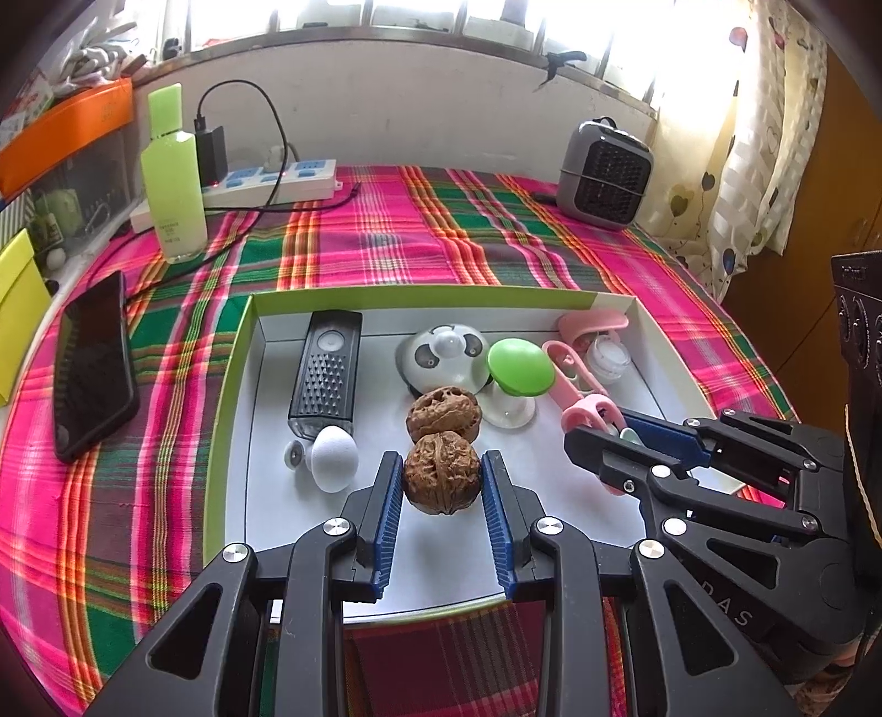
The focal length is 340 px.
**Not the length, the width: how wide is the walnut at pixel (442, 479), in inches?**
Looks like 1.0 in.

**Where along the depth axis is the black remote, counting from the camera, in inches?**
I'd say 5.2 in.

